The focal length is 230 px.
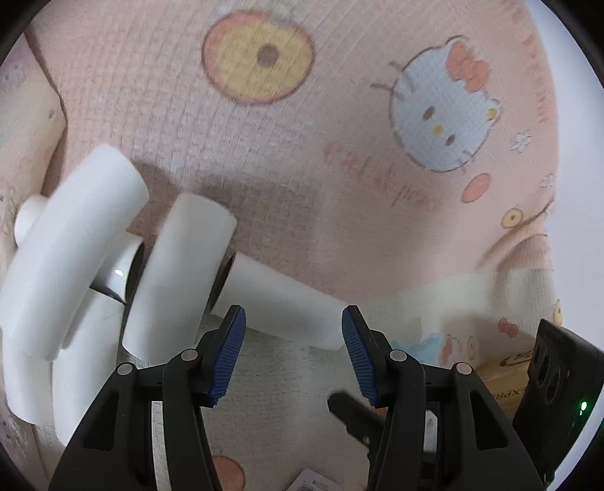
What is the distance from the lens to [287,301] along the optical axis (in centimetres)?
15.2

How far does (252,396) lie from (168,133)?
0.634 ft

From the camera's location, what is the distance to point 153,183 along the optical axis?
0.133 metres

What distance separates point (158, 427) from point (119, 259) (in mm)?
117

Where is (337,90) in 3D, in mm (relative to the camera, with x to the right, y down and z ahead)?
(27, -109, 129)

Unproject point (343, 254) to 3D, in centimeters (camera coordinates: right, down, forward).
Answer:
(4.7, 0.3, 23.4)

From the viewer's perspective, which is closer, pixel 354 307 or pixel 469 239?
pixel 354 307

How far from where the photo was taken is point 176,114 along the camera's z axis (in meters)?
0.111

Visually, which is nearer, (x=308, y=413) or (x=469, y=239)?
(x=308, y=413)

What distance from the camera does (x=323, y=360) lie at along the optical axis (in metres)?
0.193

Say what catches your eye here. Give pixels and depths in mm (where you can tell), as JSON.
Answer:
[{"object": "green light", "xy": [583, 406]}, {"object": "patterned cloth", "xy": [340, 113], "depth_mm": 143}, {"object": "white tube", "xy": [279, 302], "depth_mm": 149}]

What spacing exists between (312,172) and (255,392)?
0.175 m

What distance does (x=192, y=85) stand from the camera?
3.96 inches

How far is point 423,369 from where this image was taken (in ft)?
0.218

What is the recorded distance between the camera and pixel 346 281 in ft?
0.784

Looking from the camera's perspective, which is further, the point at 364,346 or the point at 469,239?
the point at 469,239

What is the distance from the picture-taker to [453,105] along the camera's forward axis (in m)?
0.155

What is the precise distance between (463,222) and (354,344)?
35.5 cm
